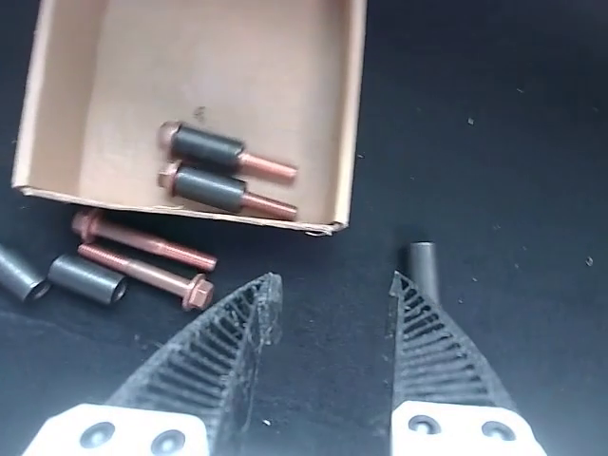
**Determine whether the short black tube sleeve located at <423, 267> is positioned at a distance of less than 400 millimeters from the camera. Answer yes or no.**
yes

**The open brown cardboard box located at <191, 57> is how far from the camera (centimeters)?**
approximately 25.7 centimeters

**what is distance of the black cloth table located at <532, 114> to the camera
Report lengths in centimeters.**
approximately 25.7 centimeters

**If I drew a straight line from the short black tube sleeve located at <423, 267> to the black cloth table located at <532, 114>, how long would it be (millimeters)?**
approximately 117 millimeters

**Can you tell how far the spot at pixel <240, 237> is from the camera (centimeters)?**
approximately 25.2 centimeters

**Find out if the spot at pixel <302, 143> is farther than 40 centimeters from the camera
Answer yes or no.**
no

